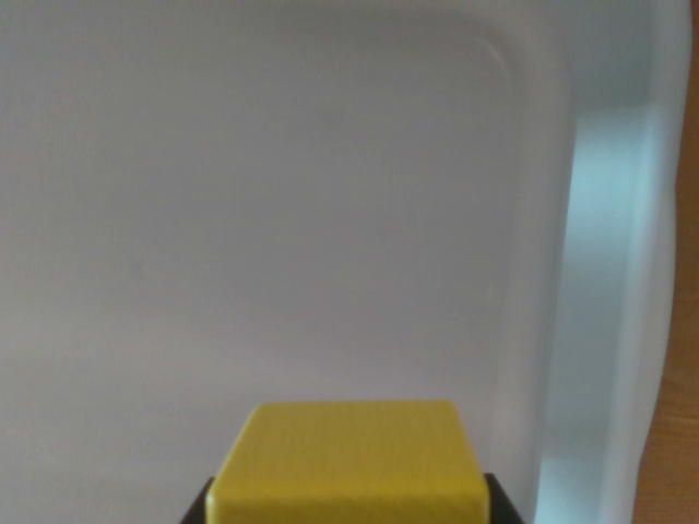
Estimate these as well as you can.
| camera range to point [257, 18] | 42.2 centimetres |
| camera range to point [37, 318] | 45.4 centimetres |
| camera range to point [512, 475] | 45.3 centimetres |
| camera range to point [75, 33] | 42.8 centimetres |
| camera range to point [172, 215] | 44.1 centimetres |
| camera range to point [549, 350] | 43.6 centimetres |
